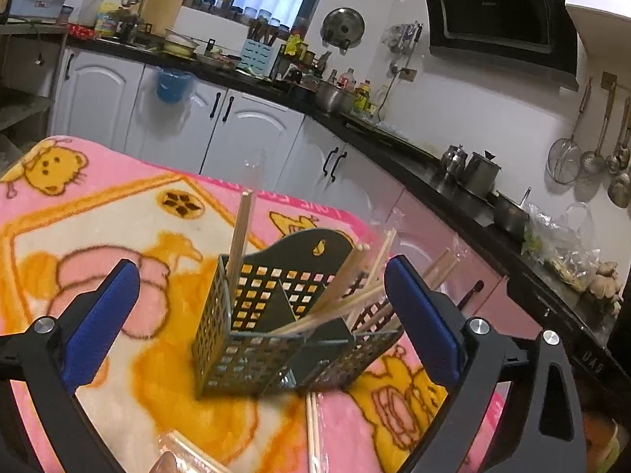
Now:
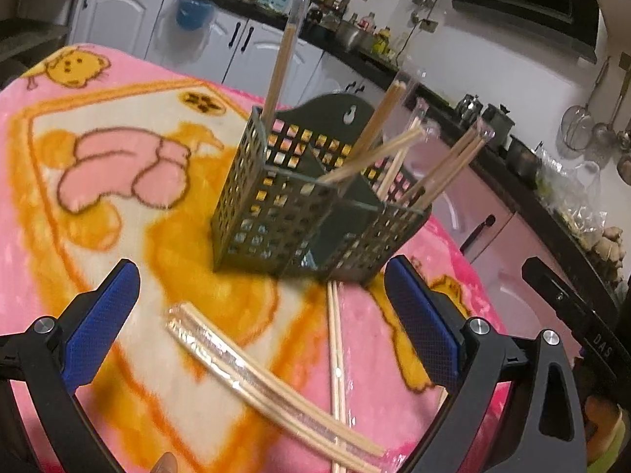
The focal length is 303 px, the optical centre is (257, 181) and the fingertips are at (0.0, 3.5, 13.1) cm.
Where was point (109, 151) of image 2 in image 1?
[91, 276]
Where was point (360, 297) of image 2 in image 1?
[339, 402]
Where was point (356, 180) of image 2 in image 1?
[320, 325]
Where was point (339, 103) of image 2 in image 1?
[308, 238]
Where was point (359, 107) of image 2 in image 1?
[328, 239]
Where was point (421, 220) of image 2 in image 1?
[395, 336]
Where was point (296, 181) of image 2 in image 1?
[263, 337]
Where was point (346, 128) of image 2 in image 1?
[317, 260]
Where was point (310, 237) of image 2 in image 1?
[289, 363]
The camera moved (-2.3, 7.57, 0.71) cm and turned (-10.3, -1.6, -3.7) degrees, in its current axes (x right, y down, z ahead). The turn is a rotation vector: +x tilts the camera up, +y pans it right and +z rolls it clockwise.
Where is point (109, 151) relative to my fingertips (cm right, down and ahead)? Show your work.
In image 1: (91, 276)
Lens distortion: too large to triangulate
Depth by eye ≈ 31.0 cm
Right of the camera ≈ -16.6 cm
Down from the camera ≈ -3.4 cm
Offset = (right, down, depth) − fingertips = (-16.6, -3.4, 31.0) − (0.0, 3.5, 13.1) = (-16.6, -6.9, 17.9) cm
Between the fingers? no
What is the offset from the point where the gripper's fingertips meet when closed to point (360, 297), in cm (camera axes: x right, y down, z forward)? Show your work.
In image 1: (339, 402)
Lens distortion: too large to triangulate
Depth by eye ≈ 28.2 cm
Right of the camera ≈ 10.5 cm
Down from the camera ≈ 11.9 cm
Offset = (right, down, depth) − fingertips = (10.5, 11.9, 28.2) − (0.0, 3.5, 13.1) = (10.5, 8.4, 15.1) cm
Between the fingers? no
